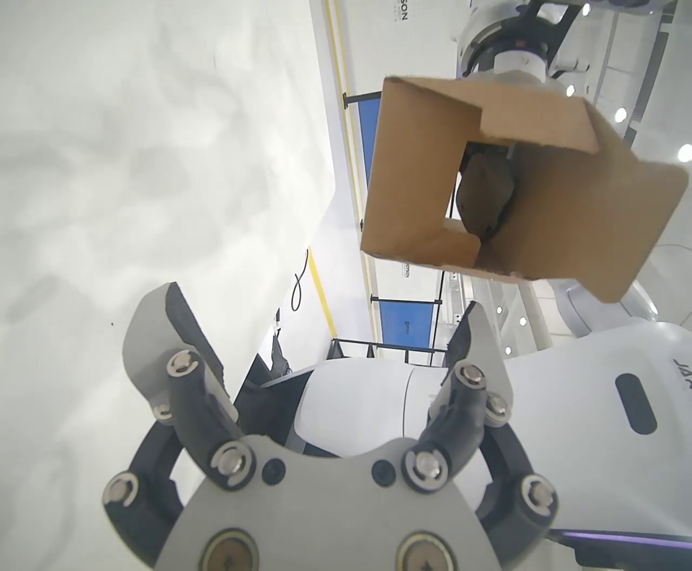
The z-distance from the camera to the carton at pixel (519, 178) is 5.1 inches.
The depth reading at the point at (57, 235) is 5.5 inches.
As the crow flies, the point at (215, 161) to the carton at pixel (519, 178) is 10.3 inches.
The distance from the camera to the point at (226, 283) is 11.4 inches.
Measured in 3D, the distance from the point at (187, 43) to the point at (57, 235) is 7.9 inches.
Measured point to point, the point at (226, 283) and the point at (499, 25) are 12.9 inches apart.
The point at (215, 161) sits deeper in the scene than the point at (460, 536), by 8.4 inches.
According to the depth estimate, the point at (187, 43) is 8.3 inches from the camera.
